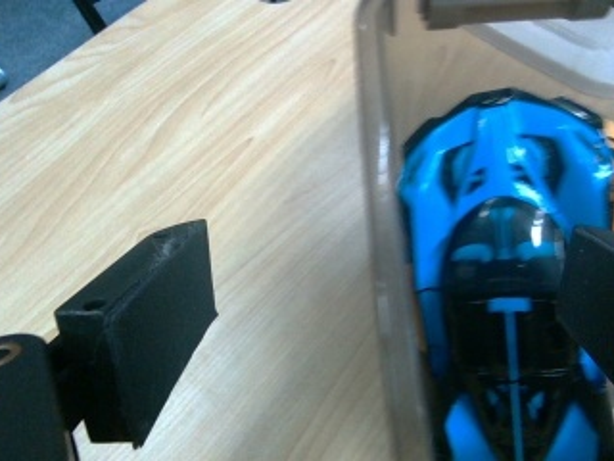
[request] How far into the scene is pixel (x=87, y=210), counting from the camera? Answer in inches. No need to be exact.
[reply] Approximately 12 inches.
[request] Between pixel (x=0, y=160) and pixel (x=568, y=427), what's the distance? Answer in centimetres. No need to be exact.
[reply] About 40 centimetres apart.
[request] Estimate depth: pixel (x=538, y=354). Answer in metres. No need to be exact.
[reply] Close to 0.14 metres.
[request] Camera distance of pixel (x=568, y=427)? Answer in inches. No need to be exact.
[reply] Approximately 5 inches.
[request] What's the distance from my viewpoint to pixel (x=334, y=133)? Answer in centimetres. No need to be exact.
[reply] Around 31 centimetres.
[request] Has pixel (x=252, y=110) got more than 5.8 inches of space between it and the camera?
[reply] yes
